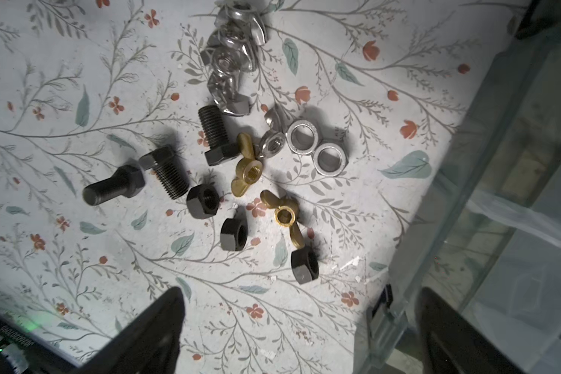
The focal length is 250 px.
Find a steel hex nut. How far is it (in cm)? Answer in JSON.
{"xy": [202, 200], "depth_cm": 19.5}
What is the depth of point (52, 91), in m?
0.226
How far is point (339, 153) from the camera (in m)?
0.178
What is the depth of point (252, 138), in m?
0.198
